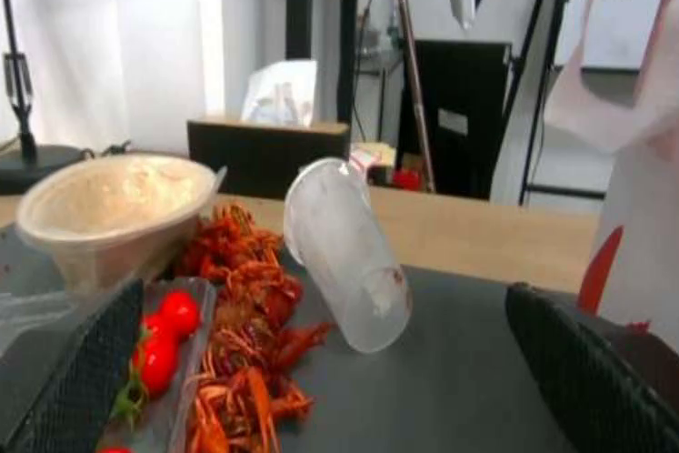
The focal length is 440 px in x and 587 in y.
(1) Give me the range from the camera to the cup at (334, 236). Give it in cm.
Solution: 37.9 cm or so.
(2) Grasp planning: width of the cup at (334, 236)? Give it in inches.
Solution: Roughly 2.8 in.
